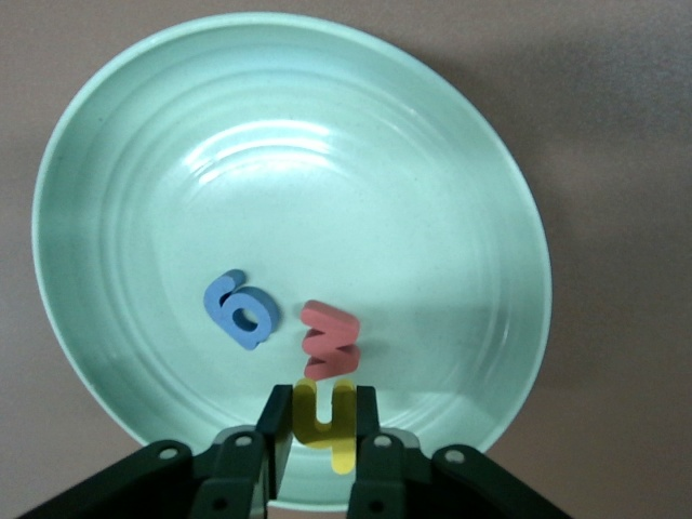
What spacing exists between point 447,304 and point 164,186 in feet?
0.399

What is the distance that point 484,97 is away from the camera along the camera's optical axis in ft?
0.471

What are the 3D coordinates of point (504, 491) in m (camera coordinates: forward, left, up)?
(0.096, -0.036, -0.053)

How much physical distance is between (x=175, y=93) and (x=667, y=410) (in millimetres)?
229

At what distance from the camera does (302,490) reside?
0.629 feet

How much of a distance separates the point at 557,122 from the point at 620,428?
0.435 ft

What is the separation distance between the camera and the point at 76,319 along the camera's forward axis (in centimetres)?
18.0

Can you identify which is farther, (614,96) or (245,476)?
(614,96)

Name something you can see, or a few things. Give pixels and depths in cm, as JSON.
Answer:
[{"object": "green plate", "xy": [130, 162], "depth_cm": 16.2}]

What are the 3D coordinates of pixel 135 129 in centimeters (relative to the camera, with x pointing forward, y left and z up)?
(15.4, 7.9, 5.0)

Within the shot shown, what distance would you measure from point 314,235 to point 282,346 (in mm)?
54

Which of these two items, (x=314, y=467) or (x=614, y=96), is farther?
(x=314, y=467)

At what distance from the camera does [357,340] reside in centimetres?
17.8

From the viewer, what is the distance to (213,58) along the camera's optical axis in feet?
0.451

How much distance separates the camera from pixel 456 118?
0.128 m

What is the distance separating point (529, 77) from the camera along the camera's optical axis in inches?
5.48

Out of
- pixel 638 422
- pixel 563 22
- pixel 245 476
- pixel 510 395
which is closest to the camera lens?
pixel 245 476

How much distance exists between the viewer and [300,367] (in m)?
0.187
